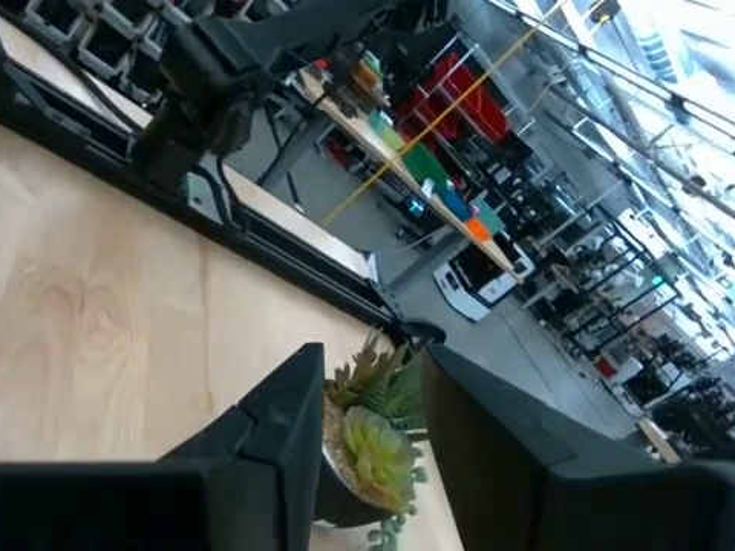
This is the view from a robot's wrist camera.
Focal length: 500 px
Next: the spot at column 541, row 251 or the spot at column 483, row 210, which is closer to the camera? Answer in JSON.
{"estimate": "spot at column 483, row 210"}

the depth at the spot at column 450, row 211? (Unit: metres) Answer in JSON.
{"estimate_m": 2.59}

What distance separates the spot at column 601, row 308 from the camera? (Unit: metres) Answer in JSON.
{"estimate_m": 4.79}

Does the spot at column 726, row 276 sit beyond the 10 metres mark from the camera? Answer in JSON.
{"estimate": false}

